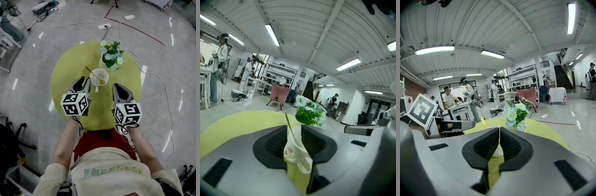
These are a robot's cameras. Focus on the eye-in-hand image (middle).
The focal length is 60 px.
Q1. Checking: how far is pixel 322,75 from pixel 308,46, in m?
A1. 3.121 meters.

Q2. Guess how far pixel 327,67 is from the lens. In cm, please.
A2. 342.4 centimeters.

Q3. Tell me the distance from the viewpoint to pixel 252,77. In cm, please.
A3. 211.6 centimeters.

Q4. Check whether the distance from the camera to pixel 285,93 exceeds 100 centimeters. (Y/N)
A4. Y.

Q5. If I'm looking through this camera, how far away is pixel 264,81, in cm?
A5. 269.4 centimeters.

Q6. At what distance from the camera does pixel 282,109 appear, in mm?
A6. 2235 millimeters.

